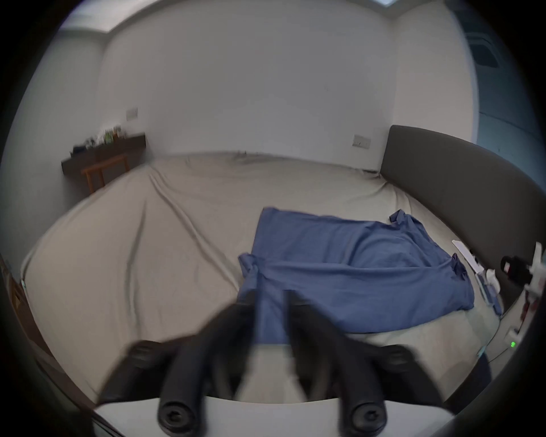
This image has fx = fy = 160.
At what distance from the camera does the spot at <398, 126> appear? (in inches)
The spot at <398, 126> sits about 36.1 inches away.
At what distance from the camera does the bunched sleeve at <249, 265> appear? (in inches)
The bunched sleeve at <249, 265> sits about 11.3 inches away.
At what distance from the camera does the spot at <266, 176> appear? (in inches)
The spot at <266, 176> sits about 30.0 inches away.
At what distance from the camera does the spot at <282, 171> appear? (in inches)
The spot at <282, 171> sits about 33.8 inches away.
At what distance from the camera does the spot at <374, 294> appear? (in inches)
The spot at <374, 294> sits about 9.8 inches away.
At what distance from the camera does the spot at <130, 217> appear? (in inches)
The spot at <130, 217> sits about 14.7 inches away.
